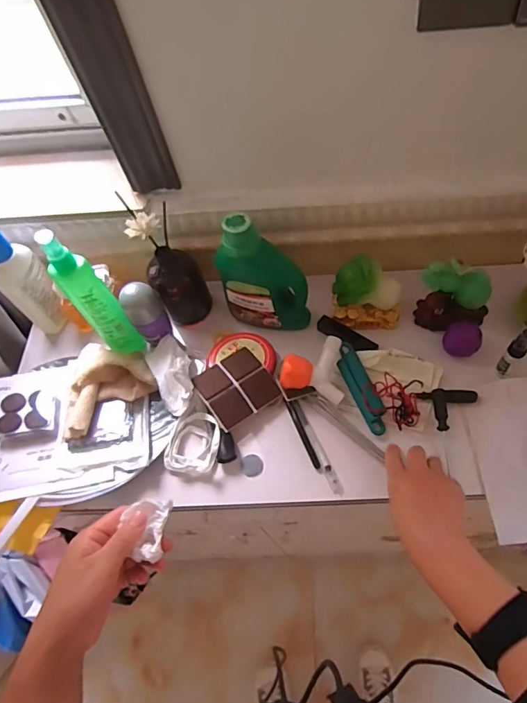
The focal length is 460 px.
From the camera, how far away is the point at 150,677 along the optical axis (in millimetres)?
1234

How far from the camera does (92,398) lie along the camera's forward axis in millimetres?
580

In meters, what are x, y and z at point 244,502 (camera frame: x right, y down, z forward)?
(-0.020, 0.177, 0.524)

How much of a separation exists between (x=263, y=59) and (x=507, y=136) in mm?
298

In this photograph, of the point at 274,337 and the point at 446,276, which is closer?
the point at 446,276

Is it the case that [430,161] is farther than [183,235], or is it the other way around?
[183,235]

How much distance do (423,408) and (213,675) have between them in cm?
113.9

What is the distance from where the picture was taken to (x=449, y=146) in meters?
0.539

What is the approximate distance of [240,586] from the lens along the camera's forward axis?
4.428 ft

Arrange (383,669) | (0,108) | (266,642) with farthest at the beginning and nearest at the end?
(266,642), (383,669), (0,108)

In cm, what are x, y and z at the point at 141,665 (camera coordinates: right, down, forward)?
(-33.1, 86.9, 124.7)

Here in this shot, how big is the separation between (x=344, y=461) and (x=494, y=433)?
181 mm

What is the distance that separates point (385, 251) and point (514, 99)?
219mm

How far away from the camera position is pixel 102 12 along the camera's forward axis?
0.441 meters

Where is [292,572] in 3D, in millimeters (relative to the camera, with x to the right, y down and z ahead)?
(91, 669, 1330)

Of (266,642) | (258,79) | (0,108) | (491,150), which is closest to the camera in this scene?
(491,150)

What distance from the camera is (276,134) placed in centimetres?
59.5

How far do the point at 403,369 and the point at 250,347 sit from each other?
0.201 metres

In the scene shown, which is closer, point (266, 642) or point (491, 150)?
point (491, 150)

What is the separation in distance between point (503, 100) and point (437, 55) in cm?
9.2

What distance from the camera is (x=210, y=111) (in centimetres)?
58.2

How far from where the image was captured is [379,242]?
60.9cm

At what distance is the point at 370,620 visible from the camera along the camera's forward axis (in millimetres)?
1202
